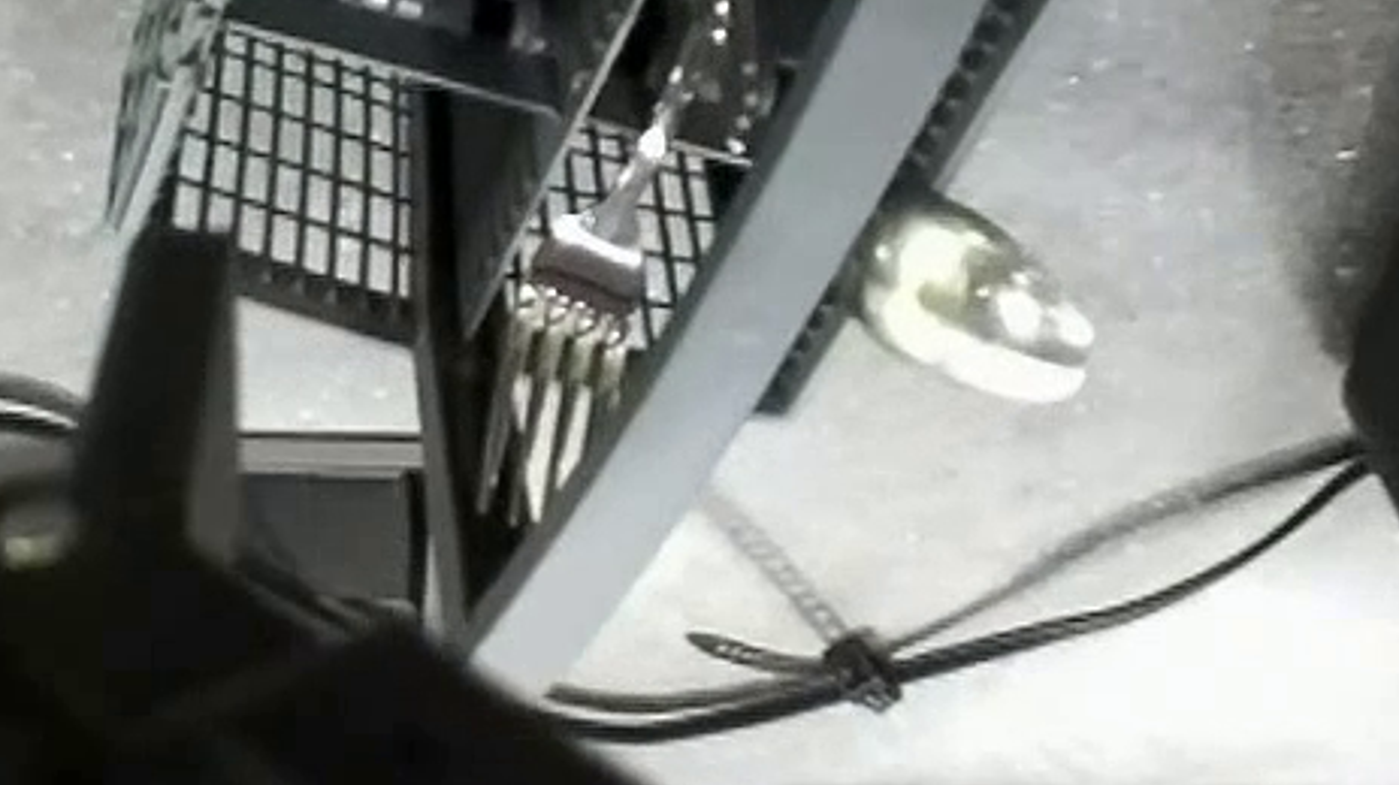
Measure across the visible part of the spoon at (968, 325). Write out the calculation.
Real size: about 3.0 cm
Opposite edges: (944, 375), (1012, 240)
Size in pixels = sqrt((1012 - 944)^2 + (375 - 240)^2) = 151 px
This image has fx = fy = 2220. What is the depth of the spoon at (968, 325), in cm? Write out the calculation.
Distance from the camera = focal length * real size / size in pixels = 2220 * 3.0 / 151 = 44.1 cm
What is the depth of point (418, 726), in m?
0.092
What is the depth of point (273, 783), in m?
0.089
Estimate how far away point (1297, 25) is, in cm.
56.7
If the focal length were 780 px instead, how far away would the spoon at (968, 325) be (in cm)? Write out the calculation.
Distance from the camera = focal length * real size / size in pixels = 780 * 3.0 / 151 = 15.5 cm
